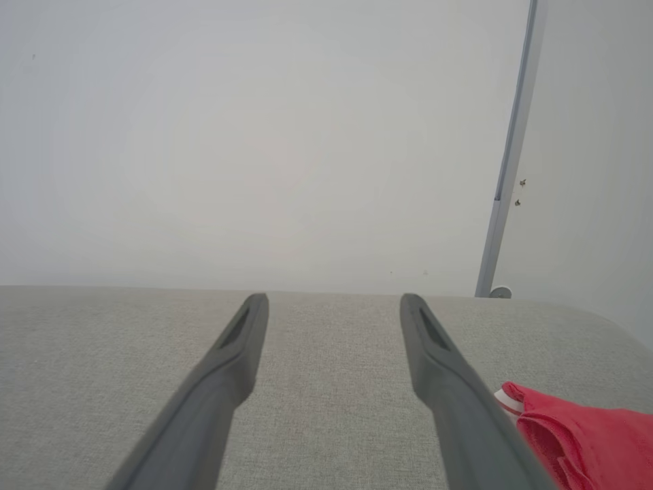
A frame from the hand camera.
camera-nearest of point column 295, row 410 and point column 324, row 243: Point column 295, row 410.
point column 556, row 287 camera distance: 663mm.
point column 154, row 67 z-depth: 506mm.
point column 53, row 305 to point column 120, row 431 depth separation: 188mm.
